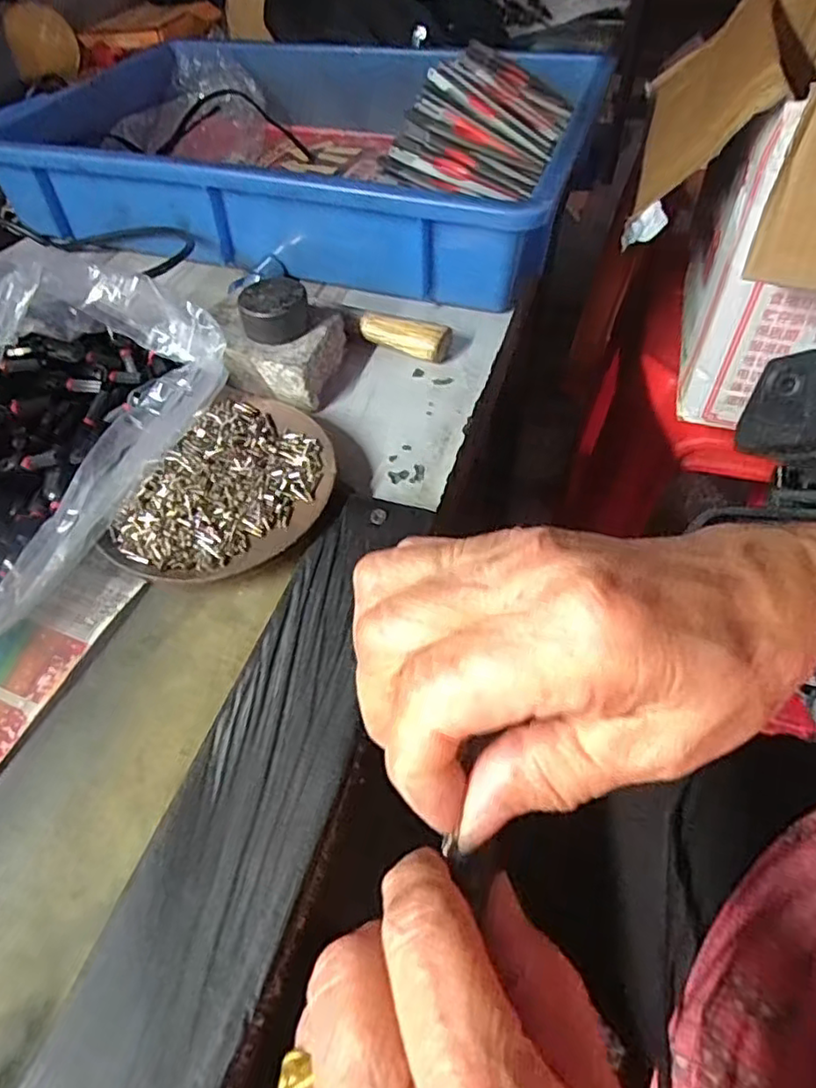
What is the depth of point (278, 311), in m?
0.340
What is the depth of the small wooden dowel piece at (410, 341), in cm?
38.4
